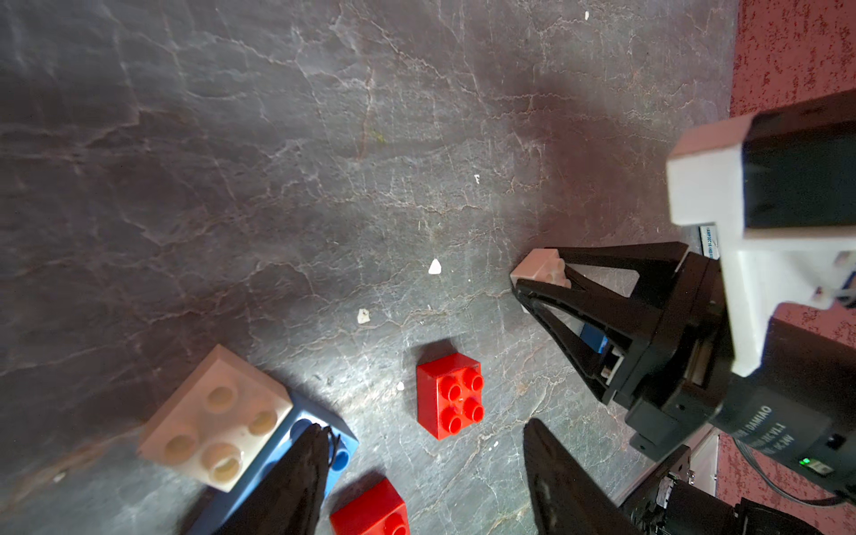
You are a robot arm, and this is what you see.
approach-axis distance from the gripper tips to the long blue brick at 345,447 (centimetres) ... 2
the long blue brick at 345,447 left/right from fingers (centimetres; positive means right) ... -3
